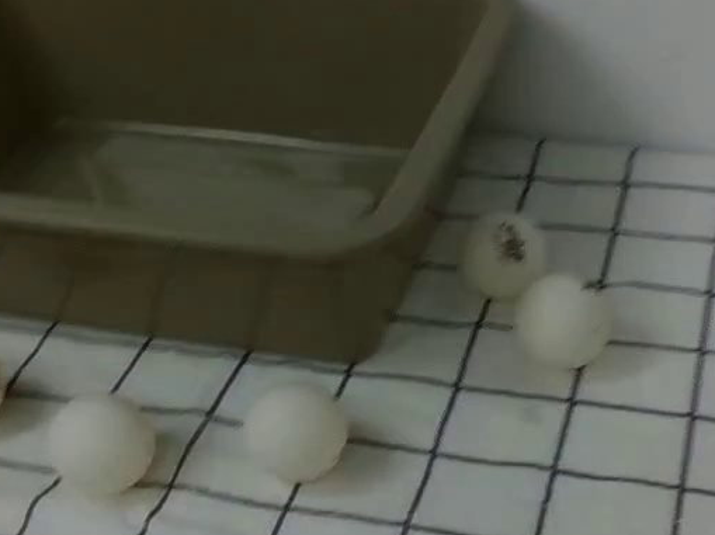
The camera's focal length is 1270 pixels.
Someone sharing the camera's viewpoint is told to glance toward the plain ball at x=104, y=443. With 12 o'clock straight ahead, should they glance nearer 3 o'clock or 9 o'clock?
9 o'clock.
With sorted(objs, key=lambda o: -o.x), would the plain ball appear after or before a detection at the image's centre column?
After.
